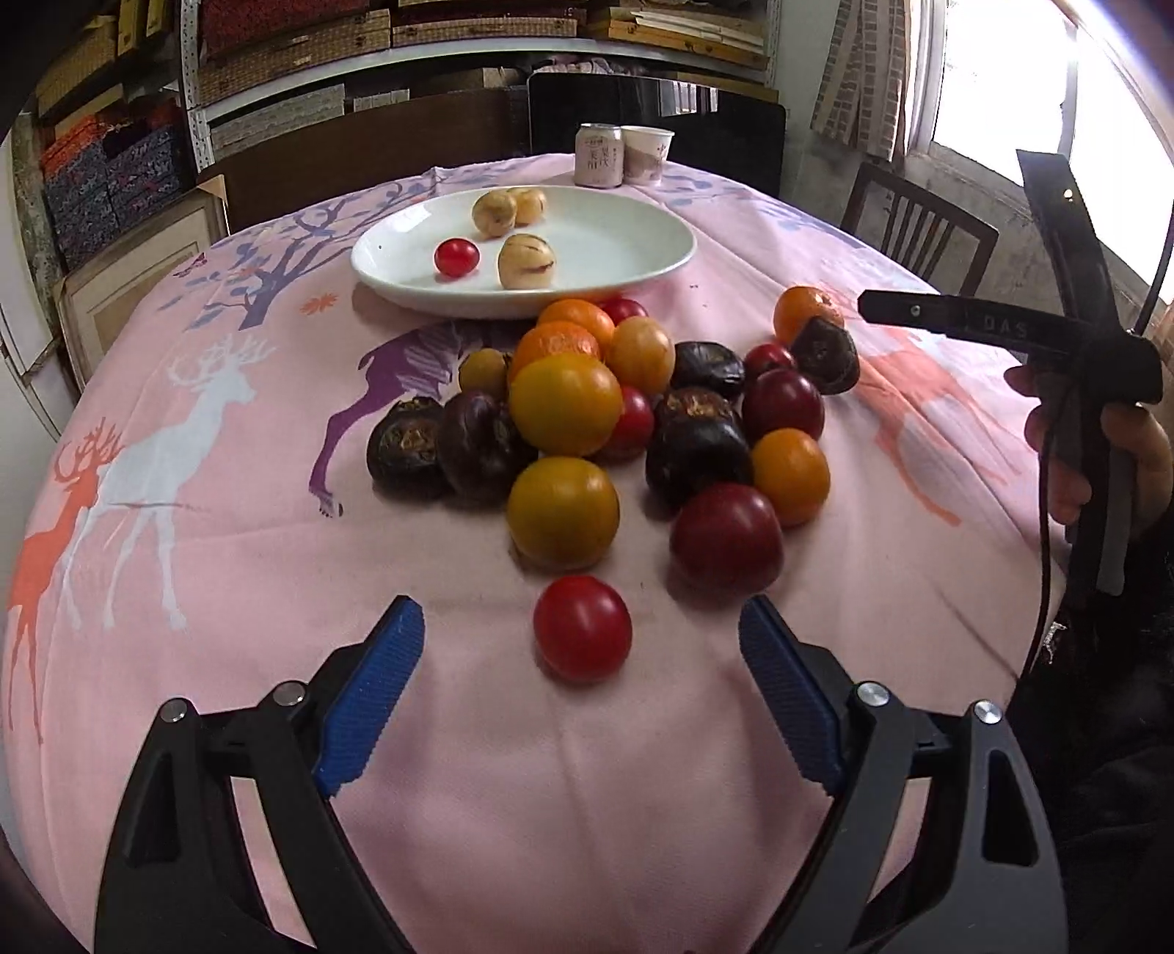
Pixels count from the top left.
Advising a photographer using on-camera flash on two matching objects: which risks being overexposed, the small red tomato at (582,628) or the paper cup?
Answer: the small red tomato
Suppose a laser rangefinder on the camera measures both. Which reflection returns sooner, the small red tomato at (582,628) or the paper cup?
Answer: the small red tomato
